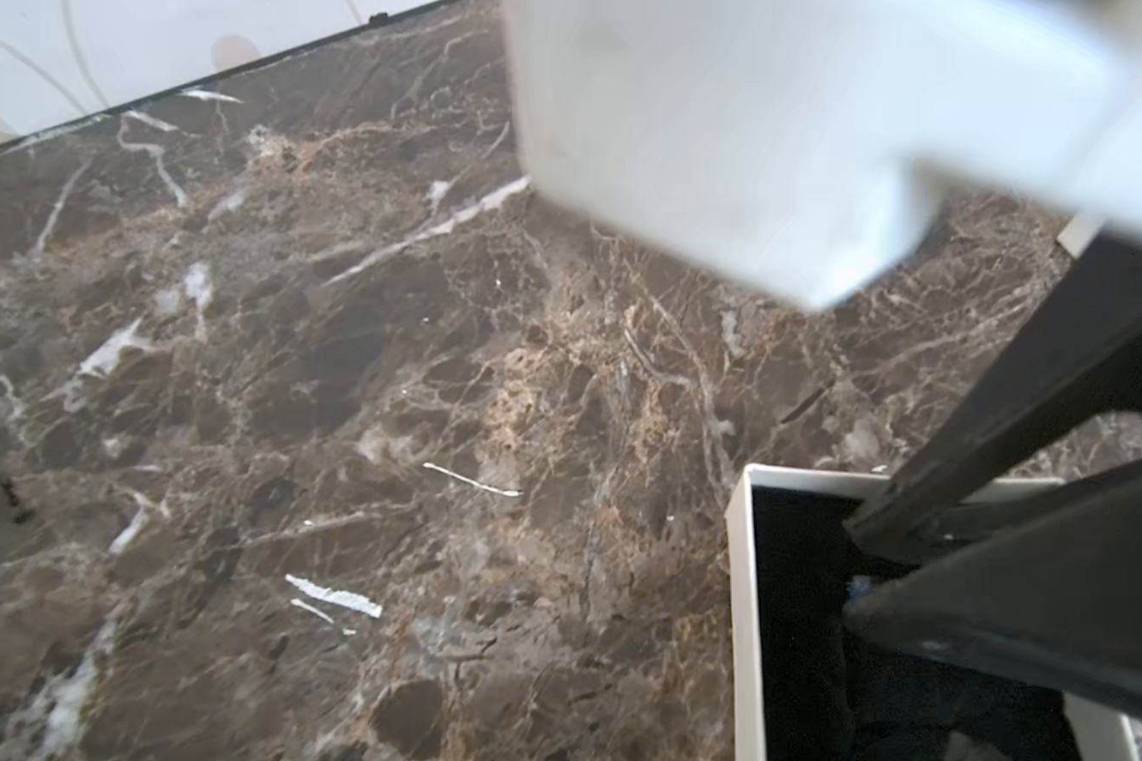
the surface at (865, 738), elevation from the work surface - 2 cm
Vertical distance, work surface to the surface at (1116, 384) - 8 cm
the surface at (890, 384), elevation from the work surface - 0 cm
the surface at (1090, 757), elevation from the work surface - 3 cm
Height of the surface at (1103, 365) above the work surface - 8 cm
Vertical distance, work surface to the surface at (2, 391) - 0 cm
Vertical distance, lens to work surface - 15 cm
